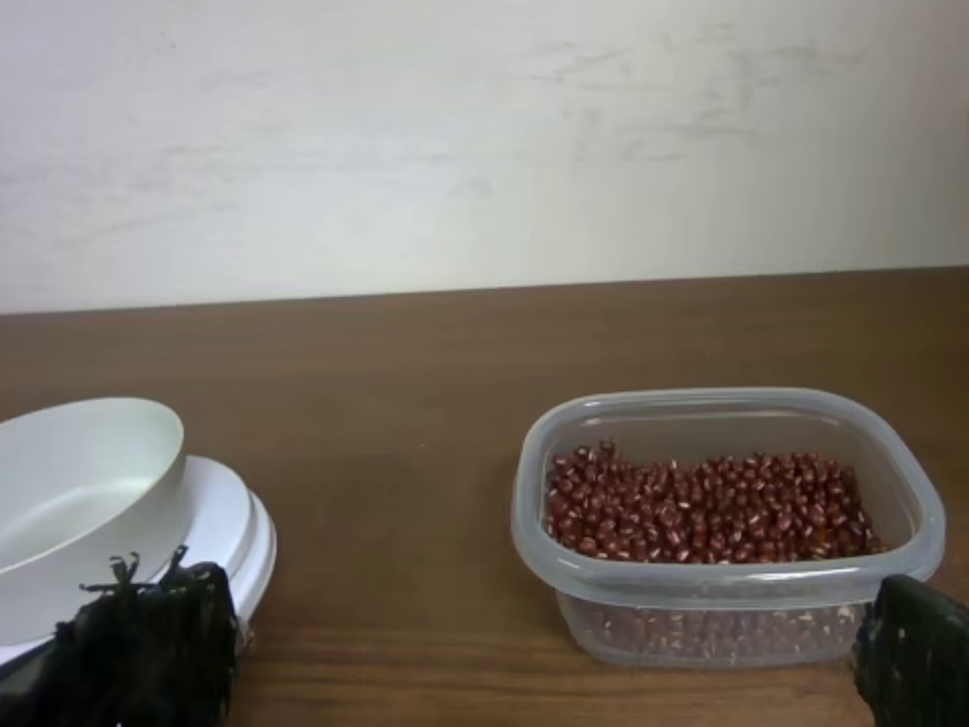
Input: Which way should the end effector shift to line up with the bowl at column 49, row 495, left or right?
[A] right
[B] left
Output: [B] left
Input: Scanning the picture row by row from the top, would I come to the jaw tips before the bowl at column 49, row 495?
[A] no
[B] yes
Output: [A] no
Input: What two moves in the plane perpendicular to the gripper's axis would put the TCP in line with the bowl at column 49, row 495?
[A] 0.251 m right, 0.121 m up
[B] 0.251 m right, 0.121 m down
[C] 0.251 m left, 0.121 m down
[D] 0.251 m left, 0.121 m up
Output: [C] 0.251 m left, 0.121 m down
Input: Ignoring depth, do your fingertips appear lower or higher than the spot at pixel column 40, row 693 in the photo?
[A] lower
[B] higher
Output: [B] higher
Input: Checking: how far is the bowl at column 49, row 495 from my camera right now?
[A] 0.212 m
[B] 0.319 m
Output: [B] 0.319 m
